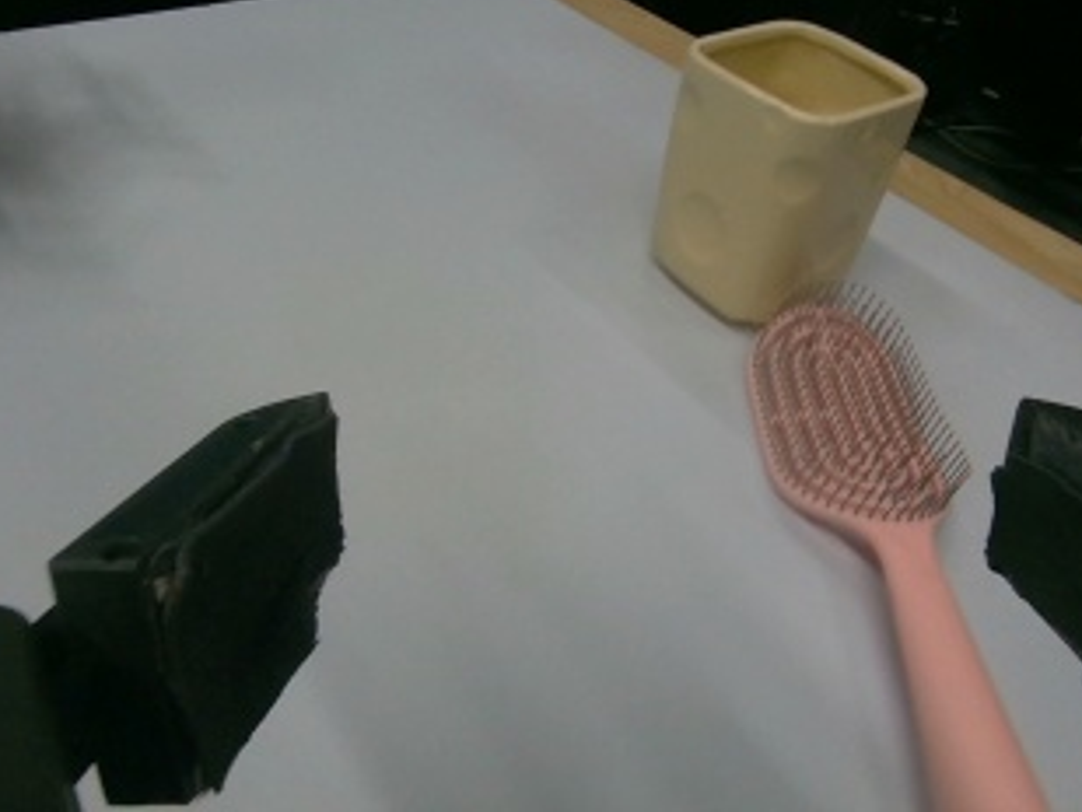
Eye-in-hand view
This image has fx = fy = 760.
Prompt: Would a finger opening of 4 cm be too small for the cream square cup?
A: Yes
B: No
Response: A

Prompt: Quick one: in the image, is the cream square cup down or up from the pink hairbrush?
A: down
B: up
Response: B

